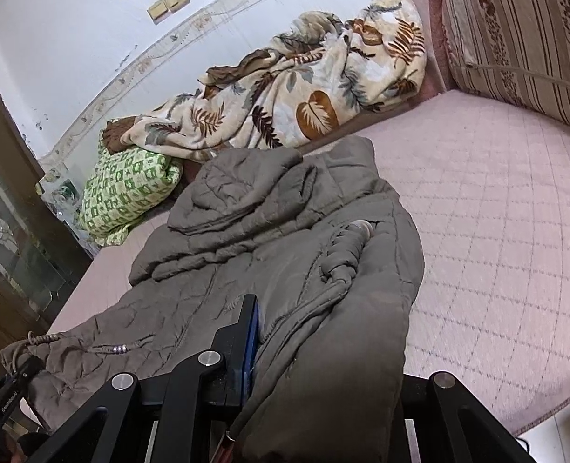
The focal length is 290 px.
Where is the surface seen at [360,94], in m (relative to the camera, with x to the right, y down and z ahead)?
(0.187, -0.336, 0.632)

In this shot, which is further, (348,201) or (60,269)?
(60,269)

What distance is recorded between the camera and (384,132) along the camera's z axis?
60.1cm

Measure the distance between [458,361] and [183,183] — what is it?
89.8 centimetres

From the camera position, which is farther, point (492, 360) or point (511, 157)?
point (511, 157)

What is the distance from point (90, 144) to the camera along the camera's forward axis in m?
1.104

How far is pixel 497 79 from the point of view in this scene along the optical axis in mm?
427

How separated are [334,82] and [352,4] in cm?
46.0

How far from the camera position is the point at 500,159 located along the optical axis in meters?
0.323

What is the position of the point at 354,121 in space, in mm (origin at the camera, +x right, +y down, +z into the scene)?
(180, -282, 685)

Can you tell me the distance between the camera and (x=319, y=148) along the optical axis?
74.3cm

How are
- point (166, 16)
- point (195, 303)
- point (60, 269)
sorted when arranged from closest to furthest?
point (195, 303)
point (166, 16)
point (60, 269)

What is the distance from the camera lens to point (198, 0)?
2.530 ft

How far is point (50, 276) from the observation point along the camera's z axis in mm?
1021

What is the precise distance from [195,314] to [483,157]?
46.8cm

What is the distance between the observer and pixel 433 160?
16.19 inches

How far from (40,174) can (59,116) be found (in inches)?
12.61

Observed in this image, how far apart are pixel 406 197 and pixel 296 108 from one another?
450 millimetres

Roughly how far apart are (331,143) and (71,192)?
1191mm

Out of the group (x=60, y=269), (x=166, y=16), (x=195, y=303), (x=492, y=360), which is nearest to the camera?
(x=492, y=360)

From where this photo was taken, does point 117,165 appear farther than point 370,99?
Yes

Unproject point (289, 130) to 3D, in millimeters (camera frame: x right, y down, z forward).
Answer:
(14, -269, 727)

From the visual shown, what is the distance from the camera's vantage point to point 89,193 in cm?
90.2
